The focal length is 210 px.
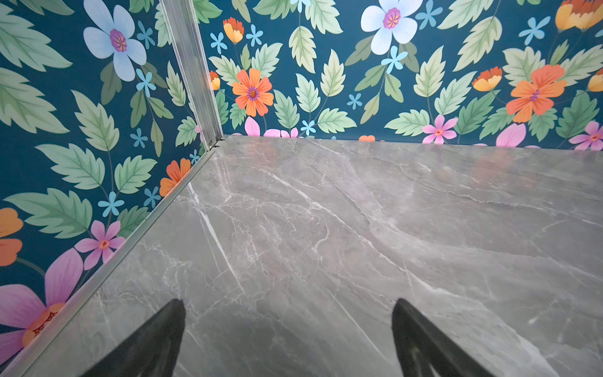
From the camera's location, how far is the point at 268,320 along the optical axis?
0.177m

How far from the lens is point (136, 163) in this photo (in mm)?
326

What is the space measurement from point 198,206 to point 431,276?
0.913ft

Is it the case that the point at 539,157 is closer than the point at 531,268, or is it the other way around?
the point at 531,268

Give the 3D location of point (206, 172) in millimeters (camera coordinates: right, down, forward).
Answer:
(-139, -29, 353)

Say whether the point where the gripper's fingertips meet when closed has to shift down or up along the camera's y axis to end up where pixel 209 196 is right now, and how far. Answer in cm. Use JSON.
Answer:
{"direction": "up", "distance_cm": 4.3}

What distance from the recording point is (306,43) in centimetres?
36.8

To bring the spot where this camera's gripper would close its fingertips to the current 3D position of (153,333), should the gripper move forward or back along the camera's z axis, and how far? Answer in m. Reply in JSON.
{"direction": "back", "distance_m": 0.021}

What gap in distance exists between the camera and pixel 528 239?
22.6 centimetres

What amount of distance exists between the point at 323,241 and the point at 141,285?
7.34 inches

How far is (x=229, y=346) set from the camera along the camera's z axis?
164mm

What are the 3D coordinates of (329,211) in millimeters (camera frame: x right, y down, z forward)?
(50, 26, 269)

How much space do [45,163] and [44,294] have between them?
12.9cm

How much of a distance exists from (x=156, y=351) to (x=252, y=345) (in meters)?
0.108

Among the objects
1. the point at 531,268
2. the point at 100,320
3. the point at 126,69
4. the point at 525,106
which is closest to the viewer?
the point at 100,320

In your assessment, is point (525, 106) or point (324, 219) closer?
point (324, 219)

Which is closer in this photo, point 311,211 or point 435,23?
point 311,211

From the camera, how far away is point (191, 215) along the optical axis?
0.903ft

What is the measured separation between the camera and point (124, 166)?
306 mm

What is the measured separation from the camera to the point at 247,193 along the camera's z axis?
0.304m

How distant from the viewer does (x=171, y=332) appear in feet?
0.272

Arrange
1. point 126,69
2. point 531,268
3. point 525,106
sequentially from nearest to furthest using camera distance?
point 531,268, point 126,69, point 525,106

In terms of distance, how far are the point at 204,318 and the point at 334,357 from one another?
0.109m

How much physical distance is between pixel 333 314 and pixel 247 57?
0.416 meters

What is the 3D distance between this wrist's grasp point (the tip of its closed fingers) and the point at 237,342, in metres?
0.102

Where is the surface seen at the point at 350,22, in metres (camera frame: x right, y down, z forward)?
(0.099, -0.253, 0.340)

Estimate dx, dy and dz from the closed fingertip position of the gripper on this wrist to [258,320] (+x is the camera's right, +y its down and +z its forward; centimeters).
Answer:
(-2.5, 5.1, 8.2)
